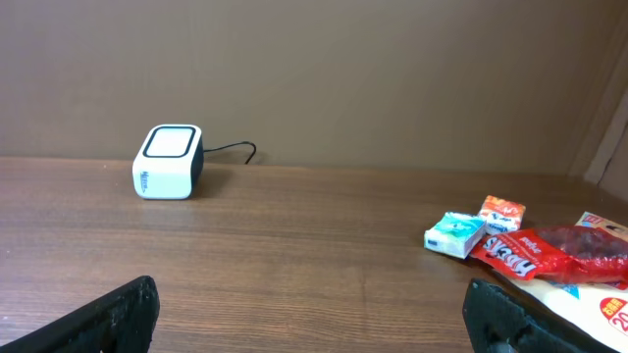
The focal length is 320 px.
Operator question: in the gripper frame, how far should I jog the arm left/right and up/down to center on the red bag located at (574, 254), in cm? right 26.4 centimeters, down 13.3 centimeters
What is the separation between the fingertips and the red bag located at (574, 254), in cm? 34.9 centimeters
